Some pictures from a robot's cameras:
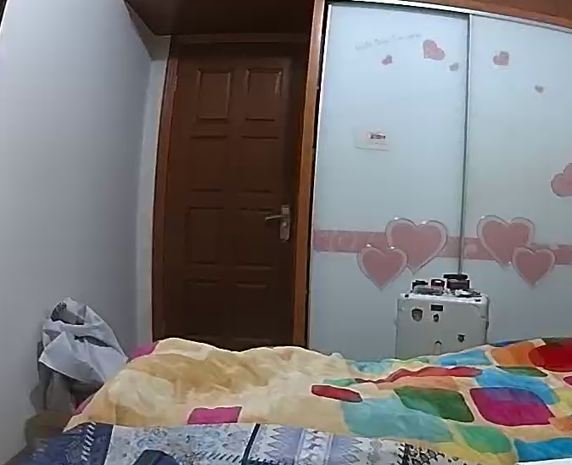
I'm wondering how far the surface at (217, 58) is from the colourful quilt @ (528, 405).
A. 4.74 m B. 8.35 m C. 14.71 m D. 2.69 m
D.
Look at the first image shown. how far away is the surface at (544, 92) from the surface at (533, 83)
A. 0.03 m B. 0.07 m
B.
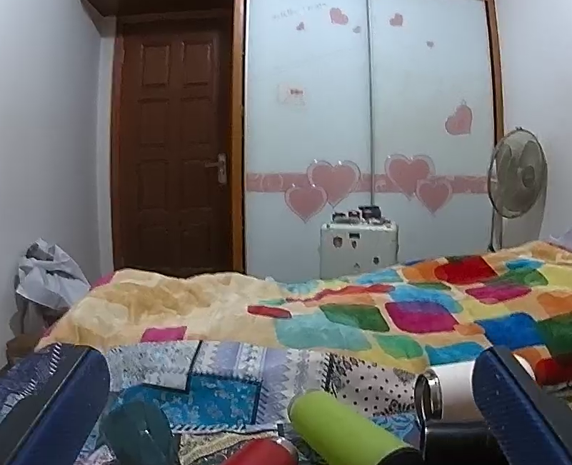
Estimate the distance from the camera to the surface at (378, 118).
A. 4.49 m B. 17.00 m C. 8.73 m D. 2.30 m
D.
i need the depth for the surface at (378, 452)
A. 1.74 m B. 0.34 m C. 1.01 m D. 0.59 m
B.
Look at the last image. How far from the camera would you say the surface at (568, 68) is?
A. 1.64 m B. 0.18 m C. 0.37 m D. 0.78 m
A.
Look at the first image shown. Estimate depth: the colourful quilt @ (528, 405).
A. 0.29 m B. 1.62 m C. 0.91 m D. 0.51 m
C.
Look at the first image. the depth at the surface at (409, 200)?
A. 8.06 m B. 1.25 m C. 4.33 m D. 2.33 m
D.
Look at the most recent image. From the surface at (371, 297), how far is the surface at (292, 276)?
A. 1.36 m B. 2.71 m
A.
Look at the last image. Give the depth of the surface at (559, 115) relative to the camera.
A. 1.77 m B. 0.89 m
A.
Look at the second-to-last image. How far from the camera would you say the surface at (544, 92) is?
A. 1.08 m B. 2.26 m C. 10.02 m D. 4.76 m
B.
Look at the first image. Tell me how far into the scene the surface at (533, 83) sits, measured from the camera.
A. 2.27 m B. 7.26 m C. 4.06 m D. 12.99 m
A.
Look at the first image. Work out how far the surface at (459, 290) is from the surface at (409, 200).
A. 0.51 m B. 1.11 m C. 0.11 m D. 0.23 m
A.
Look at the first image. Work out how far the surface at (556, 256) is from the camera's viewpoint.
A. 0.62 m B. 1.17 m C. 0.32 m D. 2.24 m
D.
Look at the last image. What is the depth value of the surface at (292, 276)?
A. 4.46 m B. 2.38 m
B.
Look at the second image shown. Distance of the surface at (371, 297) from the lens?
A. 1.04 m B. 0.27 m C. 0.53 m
A.
